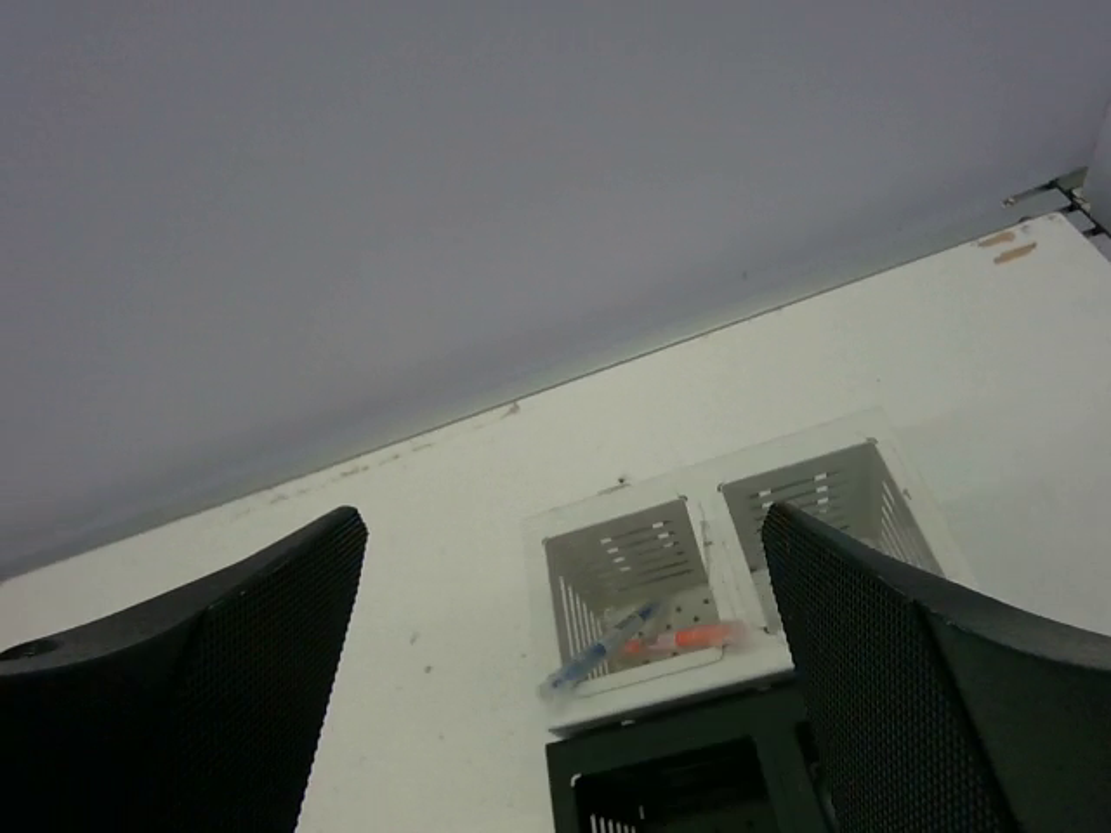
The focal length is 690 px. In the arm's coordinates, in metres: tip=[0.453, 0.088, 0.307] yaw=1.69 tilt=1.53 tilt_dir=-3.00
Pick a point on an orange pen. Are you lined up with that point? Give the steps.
Orange pen: pixel (686, 642)
Where the gripper would land, going straight down: (706, 709)
Offset right in the image ≈ -0.007 m
Offset up in the image ≈ 0.029 m
Image right, in the arm's axes = (cos(yaw), sin(yaw)) = (cos(1.69), sin(1.69)) = (-0.119, 0.993)
Image up, in the arm's axes = (-sin(yaw), cos(yaw)) = (-0.993, -0.119)
Move = offset right × image right + offset up × image up = -0.007 × (-0.119, 0.993) + 0.029 × (-0.993, -0.119) = (-0.028, -0.010) m
New position = tip + move = (0.453, 0.088) + (-0.028, -0.010) = (0.425, 0.078) m
Length of the move = √((-0.028)² + (-0.010)²) = 0.030 m
Lined up (within 0.02 m)? 0.030 ≥ 0.02, so no
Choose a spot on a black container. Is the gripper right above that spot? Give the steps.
Black container: pixel (686, 781)
Where the gripper would land, going straight down: (706, 709)
Offset right in the image ≈ -0.019 m
Offset up in the image ≈ -0.020 m
Image right, in the arm's axes = (cos(yaw), sin(yaw)) = (cos(1.69), sin(1.69)) = (-0.119, 0.993)
Image up, in the arm's axes = (-sin(yaw), cos(yaw)) = (-0.993, -0.119)
Move = offset right × image right + offset up × image up = -0.019 × (-0.119, 0.993) + (-0.020) × (-0.993, -0.119) = (0.022, -0.016) m
New position = tip + move = (0.453, 0.088) + (0.022, -0.016) = (0.475, 0.072) m
Length of the move = √(0.022² + (-0.016)²) = 0.027 m
Lined up (within 0.02 m)? 0.027 ≥ 0.02, so no
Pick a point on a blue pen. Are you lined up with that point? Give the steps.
Blue pen: pixel (608, 646)
Where the gripper would land, going straight down: (706, 709)
Offset right in the image ≈ -0.043 m
Offset up in the image ≈ 0.033 m
Image right, in the arm's axes = (cos(yaw), sin(yaw)) = (cos(1.69), sin(1.69)) = (-0.119, 0.993)
Image up, in the arm's axes = (-sin(yaw), cos(yaw)) = (-0.993, -0.119)
Move = offset right × image right + offset up × image up = -0.043 × (-0.119, 0.993) + 0.033 × (-0.993, -0.119) = (-0.028, -0.047) m
New position = tip + move = (0.453, 0.088) + (-0.028, -0.047) = (0.425, 0.041) m
Length of the move = √((-0.028)² + (-0.047)²) = 0.055 m
Lined up (within 0.02 m)? 0.055 ≥ 0.02, so no
